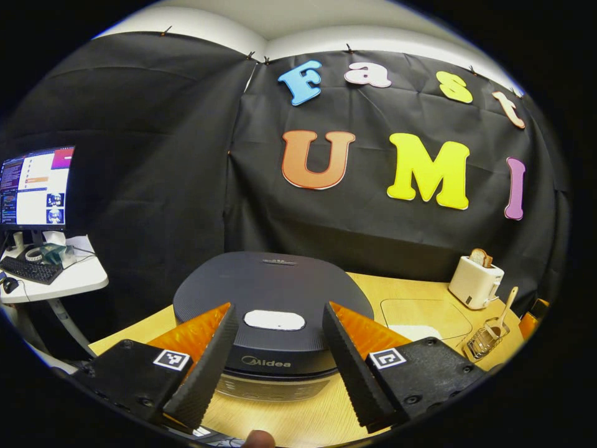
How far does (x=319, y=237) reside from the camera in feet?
2.46

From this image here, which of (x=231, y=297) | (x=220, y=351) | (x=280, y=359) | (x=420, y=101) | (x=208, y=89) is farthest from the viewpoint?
(x=208, y=89)

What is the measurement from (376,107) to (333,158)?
333 mm

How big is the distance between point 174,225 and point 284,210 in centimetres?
48.9

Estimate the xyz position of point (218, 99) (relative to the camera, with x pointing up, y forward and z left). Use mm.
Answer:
(735, 769, 395)

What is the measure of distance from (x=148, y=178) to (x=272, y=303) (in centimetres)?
79.4

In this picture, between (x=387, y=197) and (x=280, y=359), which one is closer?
(x=280, y=359)

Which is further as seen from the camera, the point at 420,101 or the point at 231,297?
the point at 420,101

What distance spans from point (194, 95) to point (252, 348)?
1.07m

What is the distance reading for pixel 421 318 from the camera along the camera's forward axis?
1.286 ft

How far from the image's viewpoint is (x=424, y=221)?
0.61 m

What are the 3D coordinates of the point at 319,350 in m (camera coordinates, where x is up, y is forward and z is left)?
(-0.102, 0.114, -0.017)

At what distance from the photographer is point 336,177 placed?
0.73 meters

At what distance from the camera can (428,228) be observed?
1.974 ft

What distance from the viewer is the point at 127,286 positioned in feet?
1.89

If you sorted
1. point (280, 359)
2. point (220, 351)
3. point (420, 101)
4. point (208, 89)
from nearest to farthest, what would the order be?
point (220, 351) < point (280, 359) < point (420, 101) < point (208, 89)

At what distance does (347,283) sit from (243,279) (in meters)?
0.12

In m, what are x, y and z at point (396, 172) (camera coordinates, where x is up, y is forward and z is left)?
(0.212, 0.640, -0.362)

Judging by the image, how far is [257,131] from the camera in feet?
2.79

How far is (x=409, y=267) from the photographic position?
66.0 cm

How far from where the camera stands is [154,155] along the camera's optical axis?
24.01 inches

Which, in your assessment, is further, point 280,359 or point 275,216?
point 275,216

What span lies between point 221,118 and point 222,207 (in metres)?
0.53
